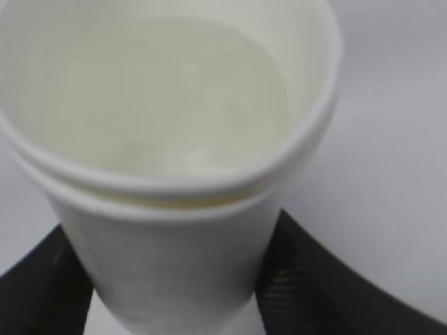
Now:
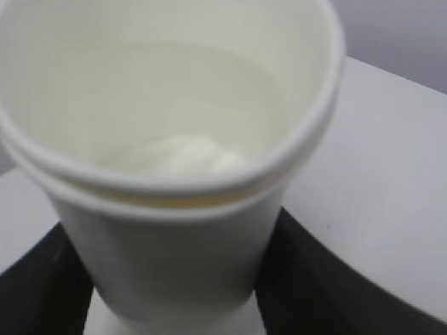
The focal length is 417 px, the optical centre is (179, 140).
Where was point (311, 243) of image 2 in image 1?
on the gripper
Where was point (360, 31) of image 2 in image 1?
out of view
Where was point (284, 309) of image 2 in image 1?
on the gripper
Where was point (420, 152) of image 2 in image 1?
out of view
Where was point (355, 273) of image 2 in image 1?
on the gripper
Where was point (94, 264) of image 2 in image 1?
on the gripper
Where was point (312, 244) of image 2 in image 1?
on the gripper
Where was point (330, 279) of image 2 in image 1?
on the gripper
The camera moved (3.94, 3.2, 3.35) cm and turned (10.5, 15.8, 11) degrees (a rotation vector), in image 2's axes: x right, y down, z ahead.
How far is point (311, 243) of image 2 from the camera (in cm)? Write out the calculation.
In image 1: it moves with the camera, so can't triangulate
Estimated depth ~ 9.3 cm
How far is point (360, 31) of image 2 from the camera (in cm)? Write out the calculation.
In image 1: out of view, so can't triangulate
Estimated depth ~ 32.3 cm
